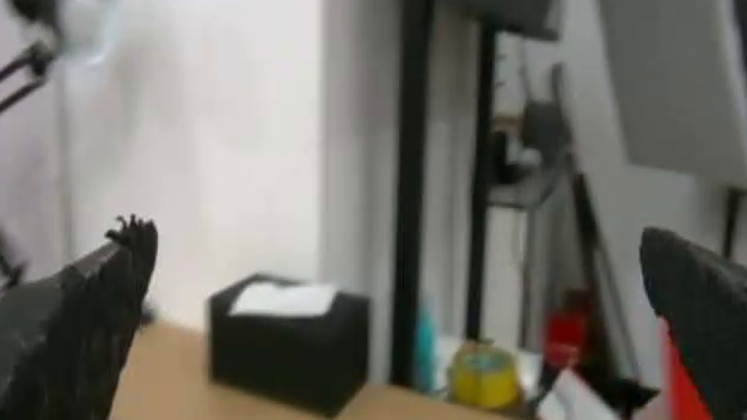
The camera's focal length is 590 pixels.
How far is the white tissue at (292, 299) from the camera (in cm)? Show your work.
Real size ≈ 13.4 cm
Edges: (237, 298), (333, 300)
Size in pixels = √((333 - 237)² + (300 - 298)²) = 96 px
Distance = focal length · real size / size in pixels = 590 · 13.4 / 96 = 82.4 cm
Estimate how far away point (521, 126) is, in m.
2.479
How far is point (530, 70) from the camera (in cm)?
280.4
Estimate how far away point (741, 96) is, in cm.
141.6
